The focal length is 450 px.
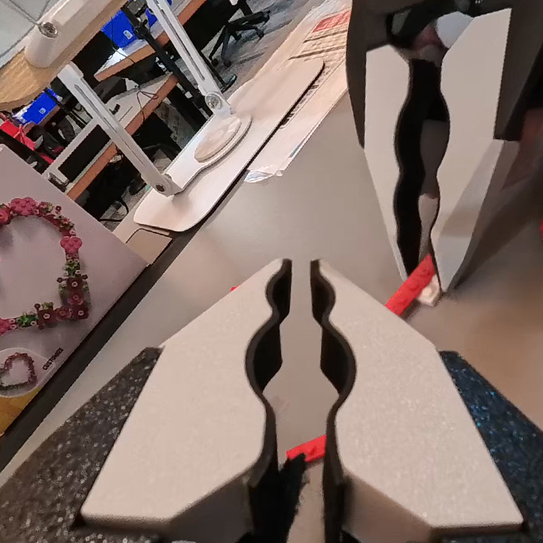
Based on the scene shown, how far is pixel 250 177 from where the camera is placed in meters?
0.41

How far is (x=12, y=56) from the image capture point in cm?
33.5

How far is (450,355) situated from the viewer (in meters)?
0.09

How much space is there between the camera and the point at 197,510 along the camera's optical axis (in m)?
0.06

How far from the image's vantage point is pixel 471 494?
0.06m

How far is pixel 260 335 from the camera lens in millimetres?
99

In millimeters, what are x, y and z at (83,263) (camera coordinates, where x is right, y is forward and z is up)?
(-155, 392, 3)

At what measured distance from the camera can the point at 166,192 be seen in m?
0.47

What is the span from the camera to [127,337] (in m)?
0.36

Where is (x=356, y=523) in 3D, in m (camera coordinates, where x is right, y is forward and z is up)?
(0.014, 0.068, -0.041)

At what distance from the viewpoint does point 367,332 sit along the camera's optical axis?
0.10 metres
